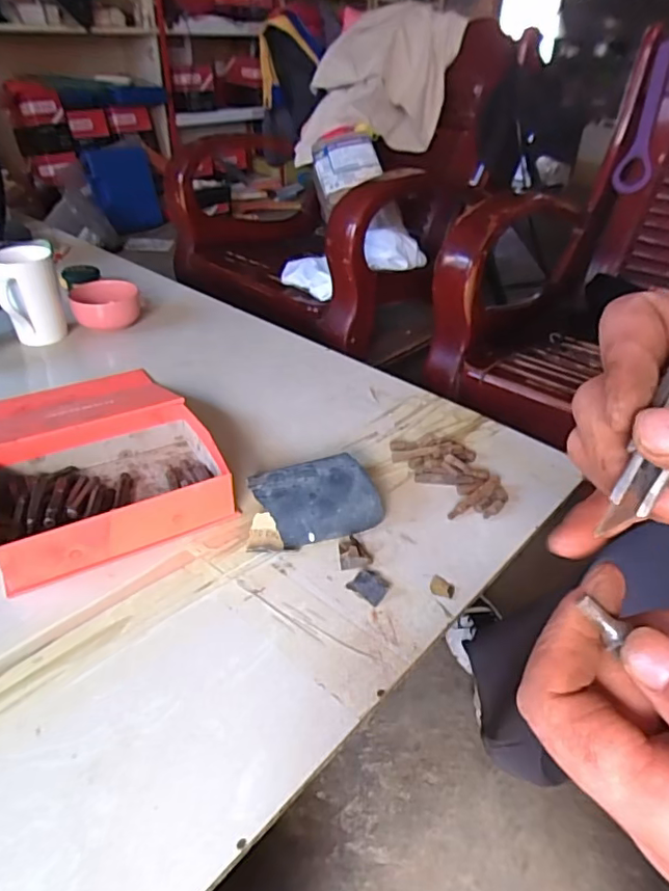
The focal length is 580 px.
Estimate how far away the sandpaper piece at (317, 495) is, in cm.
56.7
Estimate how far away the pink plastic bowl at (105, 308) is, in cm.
91.3
